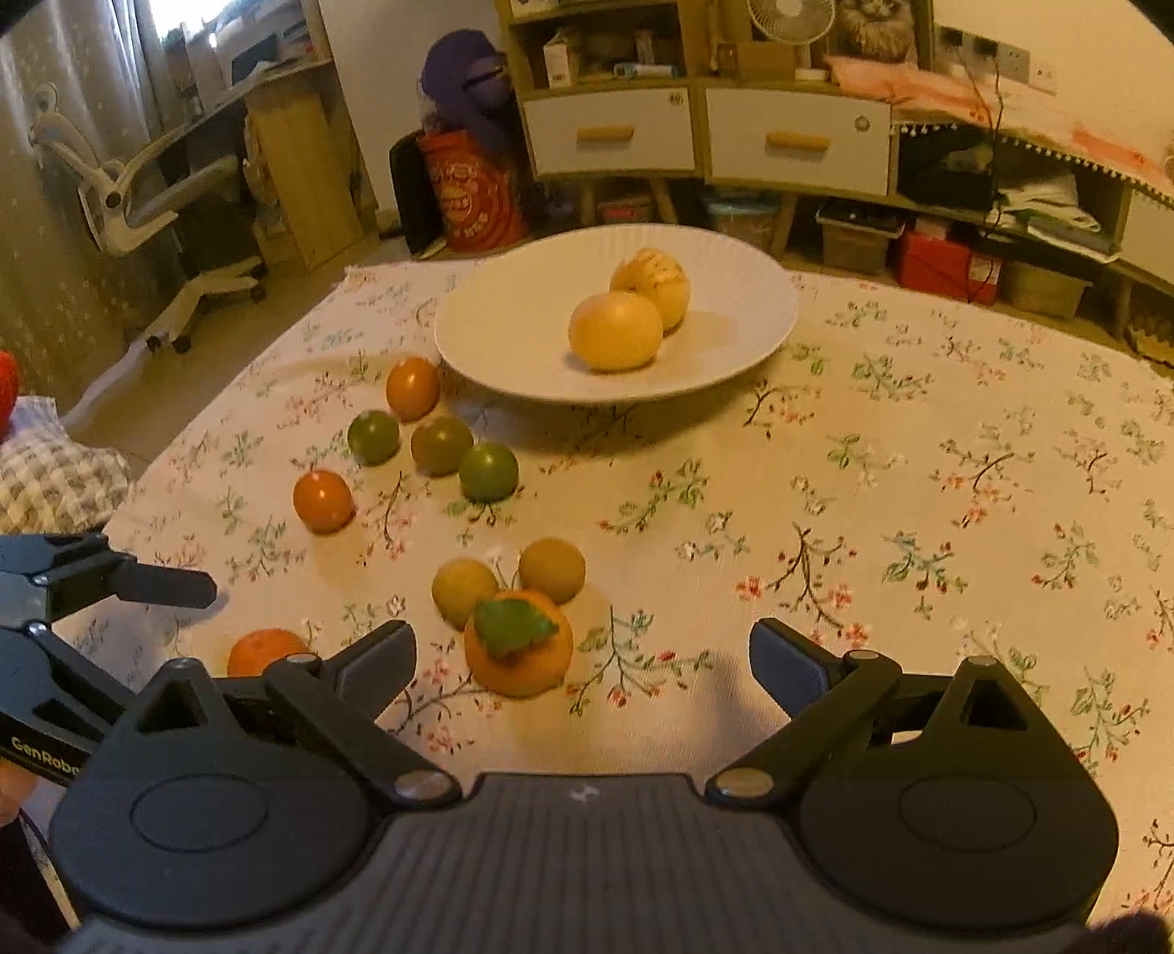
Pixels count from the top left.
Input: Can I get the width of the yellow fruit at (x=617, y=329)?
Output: Around 0.049m.
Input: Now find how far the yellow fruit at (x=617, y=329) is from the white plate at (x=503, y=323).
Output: Around 0.090m.
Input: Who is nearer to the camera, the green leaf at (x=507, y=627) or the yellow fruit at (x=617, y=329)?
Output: The green leaf.
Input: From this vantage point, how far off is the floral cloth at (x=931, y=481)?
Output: Around 0.214m.
